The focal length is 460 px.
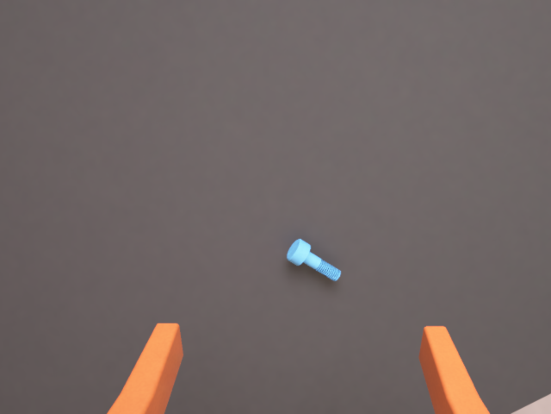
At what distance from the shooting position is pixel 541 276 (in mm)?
219

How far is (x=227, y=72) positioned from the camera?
0.598 ft

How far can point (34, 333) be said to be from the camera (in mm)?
260

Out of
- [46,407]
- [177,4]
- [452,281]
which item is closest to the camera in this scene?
[177,4]

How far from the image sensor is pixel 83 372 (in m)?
0.273

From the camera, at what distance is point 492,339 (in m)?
0.241

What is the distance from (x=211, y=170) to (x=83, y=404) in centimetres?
18.2

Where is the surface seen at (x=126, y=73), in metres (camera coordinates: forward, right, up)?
(0.186, -0.058, 0.052)

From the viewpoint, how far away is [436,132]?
0.614ft

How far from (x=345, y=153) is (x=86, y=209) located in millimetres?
121

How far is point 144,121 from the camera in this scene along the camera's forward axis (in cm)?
19.5

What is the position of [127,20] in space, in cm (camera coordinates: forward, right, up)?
(17.6, -5.5, 6.9)

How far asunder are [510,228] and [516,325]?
63mm

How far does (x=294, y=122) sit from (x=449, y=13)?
7.1 centimetres

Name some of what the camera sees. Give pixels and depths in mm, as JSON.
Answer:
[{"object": "bolt", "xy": [311, 259], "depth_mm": 213}]

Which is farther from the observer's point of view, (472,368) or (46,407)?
(46,407)

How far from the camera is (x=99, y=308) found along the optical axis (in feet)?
0.813

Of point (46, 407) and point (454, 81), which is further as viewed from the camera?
point (46, 407)
